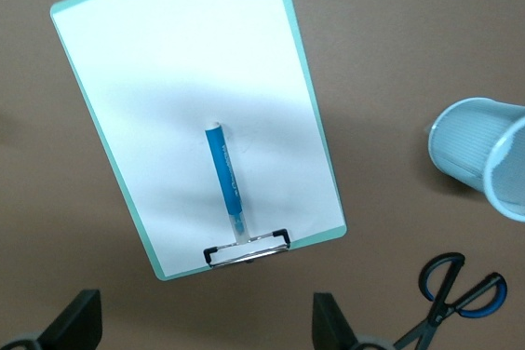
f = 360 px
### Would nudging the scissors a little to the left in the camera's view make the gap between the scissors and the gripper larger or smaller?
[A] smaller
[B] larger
A

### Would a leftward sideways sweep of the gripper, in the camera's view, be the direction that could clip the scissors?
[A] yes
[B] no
B

